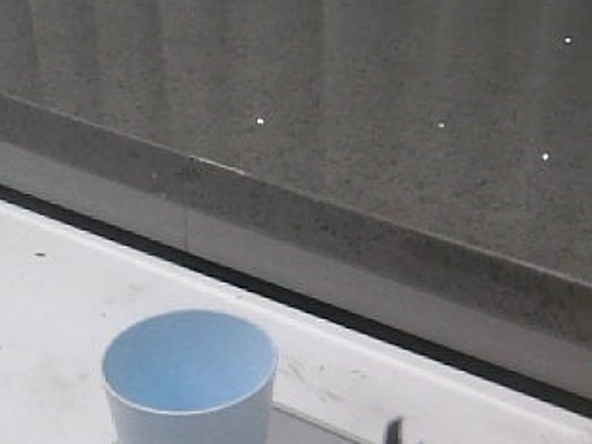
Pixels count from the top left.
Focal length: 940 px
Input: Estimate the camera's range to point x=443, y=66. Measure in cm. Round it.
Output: I'd estimate 83 cm.
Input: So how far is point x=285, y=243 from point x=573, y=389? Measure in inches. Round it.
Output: ~8 in
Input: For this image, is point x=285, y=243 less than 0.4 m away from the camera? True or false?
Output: False.
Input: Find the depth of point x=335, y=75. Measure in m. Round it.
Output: 0.80 m or so.
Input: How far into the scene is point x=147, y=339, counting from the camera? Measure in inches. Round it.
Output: Around 17 in.
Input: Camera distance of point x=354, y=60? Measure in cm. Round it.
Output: I'd estimate 84 cm.
